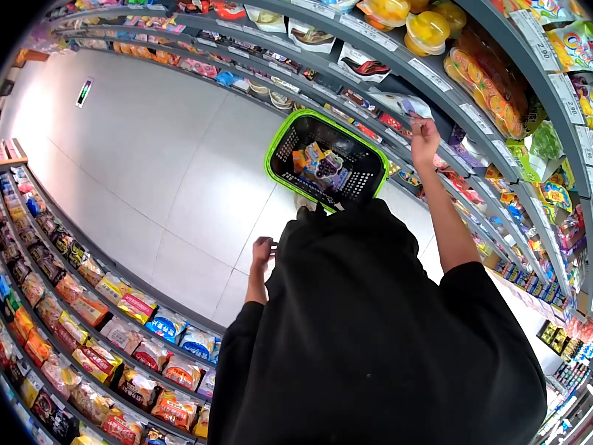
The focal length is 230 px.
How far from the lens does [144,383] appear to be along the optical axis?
0.823 metres

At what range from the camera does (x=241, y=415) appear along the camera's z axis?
0.176 m

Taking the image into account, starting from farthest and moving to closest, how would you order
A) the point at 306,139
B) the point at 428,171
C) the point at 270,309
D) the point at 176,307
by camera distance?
the point at 176,307, the point at 306,139, the point at 428,171, the point at 270,309

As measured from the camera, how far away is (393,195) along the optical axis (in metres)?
1.455

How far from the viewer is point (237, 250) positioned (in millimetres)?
1500

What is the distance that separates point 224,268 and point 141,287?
78.4 centimetres

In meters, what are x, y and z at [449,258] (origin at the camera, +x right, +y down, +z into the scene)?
(0.274, 0.063, 0.341)

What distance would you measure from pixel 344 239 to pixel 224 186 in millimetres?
1157

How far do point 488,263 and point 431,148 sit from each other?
1.943 metres

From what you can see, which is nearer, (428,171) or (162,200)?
(428,171)

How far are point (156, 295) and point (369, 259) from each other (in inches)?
70.09

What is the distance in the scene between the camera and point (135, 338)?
1.079 metres

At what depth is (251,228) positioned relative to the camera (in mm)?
1462

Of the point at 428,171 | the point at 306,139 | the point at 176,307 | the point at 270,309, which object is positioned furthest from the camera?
the point at 176,307

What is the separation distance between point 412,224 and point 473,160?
100.2cm

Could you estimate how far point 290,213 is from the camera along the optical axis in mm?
1434

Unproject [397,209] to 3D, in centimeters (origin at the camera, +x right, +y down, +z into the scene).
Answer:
(69.6, -9.3, 146.8)

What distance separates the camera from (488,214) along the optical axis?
818 mm

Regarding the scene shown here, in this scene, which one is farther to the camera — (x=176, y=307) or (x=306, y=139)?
(x=176, y=307)

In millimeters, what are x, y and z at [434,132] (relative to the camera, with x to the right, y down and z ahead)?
(303, -206, 416)

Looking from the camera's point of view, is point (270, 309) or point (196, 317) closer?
point (270, 309)

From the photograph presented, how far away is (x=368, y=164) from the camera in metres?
1.325

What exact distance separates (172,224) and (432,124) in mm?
1584
